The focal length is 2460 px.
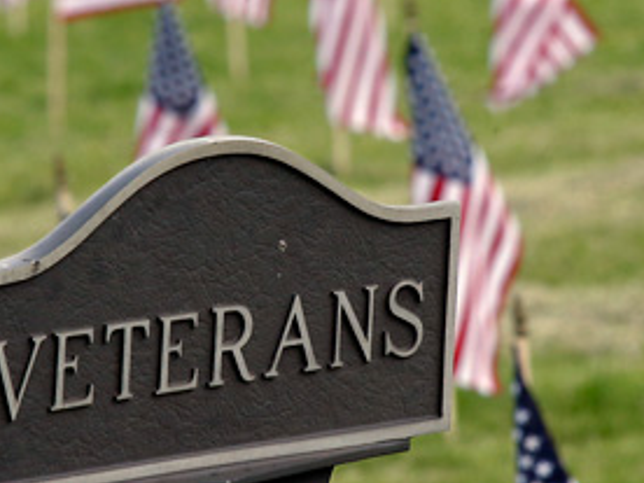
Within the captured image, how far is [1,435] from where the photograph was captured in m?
4.07

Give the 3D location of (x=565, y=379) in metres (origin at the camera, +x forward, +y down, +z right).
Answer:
(14.22, 0.79, 1.40)

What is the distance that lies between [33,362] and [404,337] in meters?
0.80

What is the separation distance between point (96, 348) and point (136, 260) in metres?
0.17

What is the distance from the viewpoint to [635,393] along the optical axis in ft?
45.0

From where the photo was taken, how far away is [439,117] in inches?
485

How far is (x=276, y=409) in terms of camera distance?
439 centimetres

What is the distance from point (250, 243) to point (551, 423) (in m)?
9.07

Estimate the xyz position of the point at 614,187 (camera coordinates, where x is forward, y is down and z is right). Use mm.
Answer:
(20585, -446, 2430)

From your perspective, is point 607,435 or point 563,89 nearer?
point 607,435

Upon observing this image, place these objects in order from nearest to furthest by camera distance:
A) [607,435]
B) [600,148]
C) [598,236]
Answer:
[607,435], [598,236], [600,148]

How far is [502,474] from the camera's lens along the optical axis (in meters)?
12.4

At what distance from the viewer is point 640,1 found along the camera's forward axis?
3068cm

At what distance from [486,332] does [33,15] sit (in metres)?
20.1

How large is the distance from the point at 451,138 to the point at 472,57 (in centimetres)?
1513

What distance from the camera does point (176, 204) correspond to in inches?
167

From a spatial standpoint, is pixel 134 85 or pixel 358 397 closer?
pixel 358 397

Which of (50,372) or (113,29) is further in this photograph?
(113,29)

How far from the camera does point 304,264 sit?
441cm

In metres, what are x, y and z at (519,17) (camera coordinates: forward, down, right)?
(19.38, -1.75, 1.54)

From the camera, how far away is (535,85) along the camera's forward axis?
20.0 m

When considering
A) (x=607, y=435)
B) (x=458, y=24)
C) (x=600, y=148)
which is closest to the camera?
(x=607, y=435)

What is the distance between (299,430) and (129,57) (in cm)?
2423
